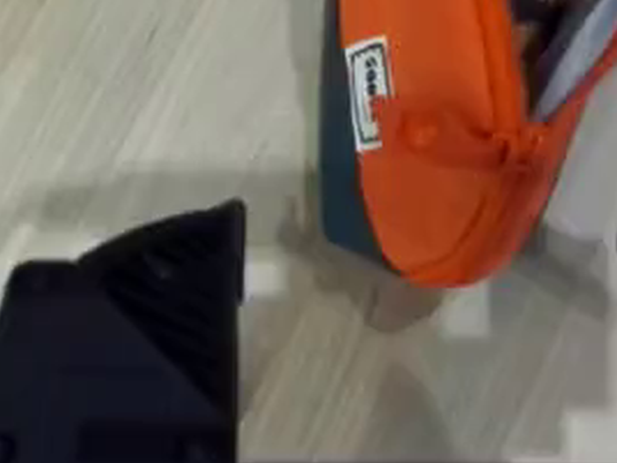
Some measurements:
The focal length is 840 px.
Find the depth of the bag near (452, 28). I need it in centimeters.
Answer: around 25.5 cm
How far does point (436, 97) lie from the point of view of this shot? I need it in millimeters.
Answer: around 264 mm
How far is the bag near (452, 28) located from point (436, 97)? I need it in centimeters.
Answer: around 2.2 cm
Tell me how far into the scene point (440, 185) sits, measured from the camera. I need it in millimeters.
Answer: around 269 mm
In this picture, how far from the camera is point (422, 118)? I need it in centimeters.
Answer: around 26.5 cm
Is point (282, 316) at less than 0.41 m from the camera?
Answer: yes
